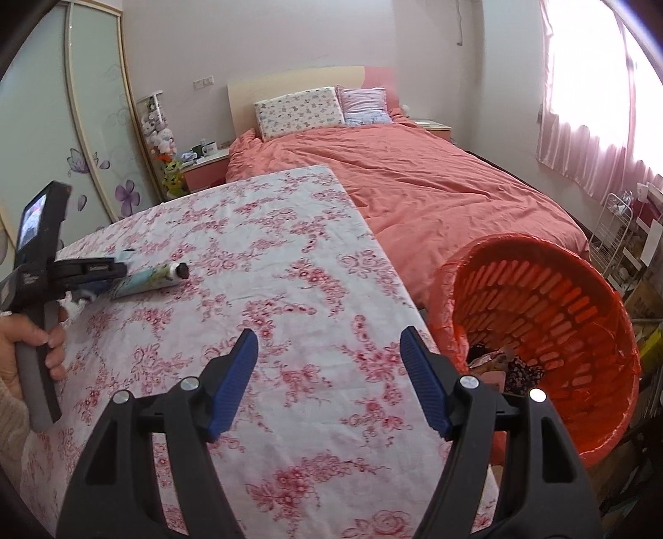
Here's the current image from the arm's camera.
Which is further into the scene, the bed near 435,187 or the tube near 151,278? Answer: bed
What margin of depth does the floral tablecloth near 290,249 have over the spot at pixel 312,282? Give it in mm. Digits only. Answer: 38
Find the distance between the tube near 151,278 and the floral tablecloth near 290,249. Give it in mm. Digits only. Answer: 152
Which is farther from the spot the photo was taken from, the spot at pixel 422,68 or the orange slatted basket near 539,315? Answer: spot at pixel 422,68
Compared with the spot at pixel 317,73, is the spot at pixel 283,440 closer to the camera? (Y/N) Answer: Y
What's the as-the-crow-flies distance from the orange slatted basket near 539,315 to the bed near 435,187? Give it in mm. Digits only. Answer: 784
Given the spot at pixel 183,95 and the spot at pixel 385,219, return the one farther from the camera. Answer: spot at pixel 183,95
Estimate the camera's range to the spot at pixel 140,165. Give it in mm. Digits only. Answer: 1639
